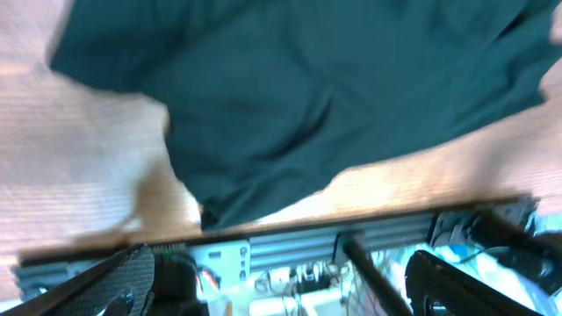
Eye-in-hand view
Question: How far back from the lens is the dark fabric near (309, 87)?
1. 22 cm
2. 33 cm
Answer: 2

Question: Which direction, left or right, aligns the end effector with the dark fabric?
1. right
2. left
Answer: 1

